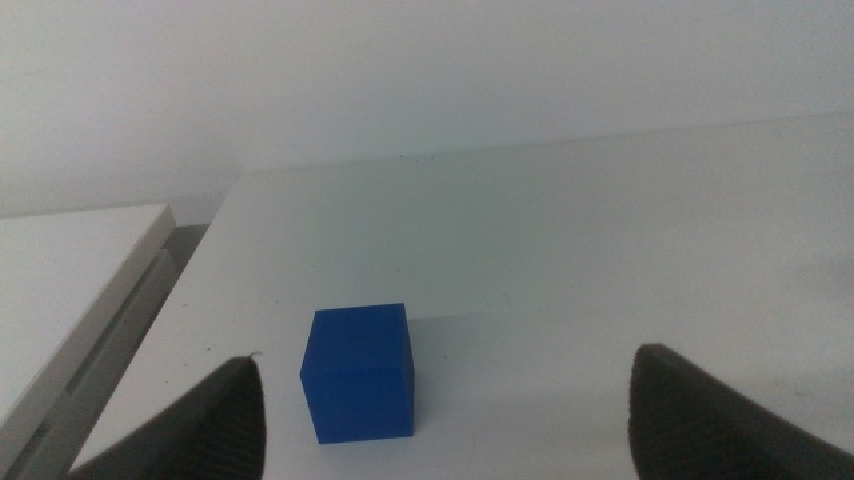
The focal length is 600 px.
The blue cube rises 5.4 centimetres from the tabletop.
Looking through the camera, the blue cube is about 28.7 centimetres away.
